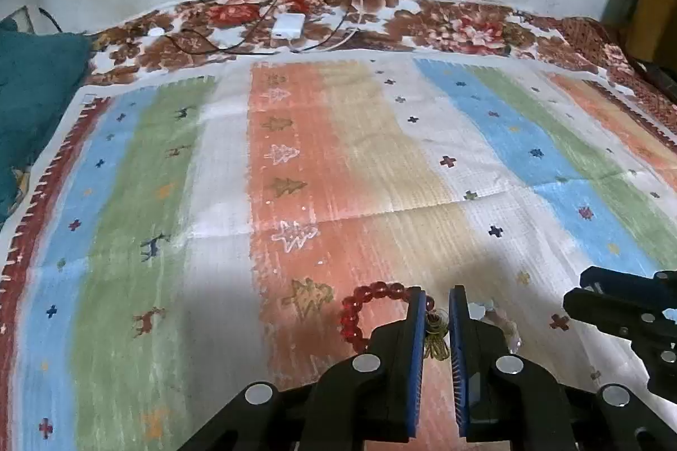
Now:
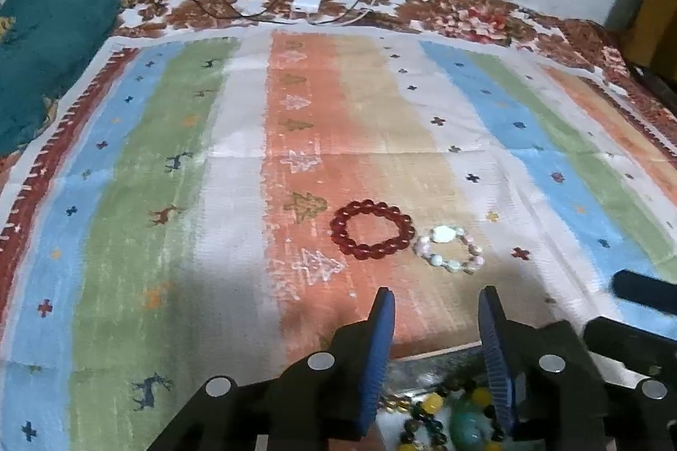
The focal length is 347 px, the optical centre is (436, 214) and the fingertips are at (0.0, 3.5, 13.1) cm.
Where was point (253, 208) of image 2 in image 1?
[247, 305]
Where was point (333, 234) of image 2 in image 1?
[344, 330]
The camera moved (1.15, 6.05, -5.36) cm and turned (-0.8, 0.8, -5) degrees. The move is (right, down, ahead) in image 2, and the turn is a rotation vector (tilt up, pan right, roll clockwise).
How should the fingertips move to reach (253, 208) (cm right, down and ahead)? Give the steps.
Same point in image 1: (247, 305)
Lens distortion: too large to triangulate
Depth by eye ≈ 28.5 cm
Right of the camera ≈ -16.6 cm
Down from the camera ≈ -0.6 cm
Offset = (right, down, depth) − fingertips = (-16.6, -0.6, 28.5) − (0.0, 3.5, 13.1) = (-16.6, -4.1, 15.4) cm
Would closing now pinch that exact spot? no
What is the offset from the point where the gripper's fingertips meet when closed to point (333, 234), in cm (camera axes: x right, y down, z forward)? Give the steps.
Same point in image 1: (344, 330)
Lens distortion: too large to triangulate
Depth by eye ≈ 29.4 cm
Right of the camera ≈ -9.0 cm
Down from the camera ≈ 1.7 cm
Offset = (right, down, depth) − fingertips = (-9.0, 1.7, 29.4) − (0.0, 3.5, 13.1) = (-9.0, -1.8, 16.3) cm
Would closing now pinch that exact spot? no
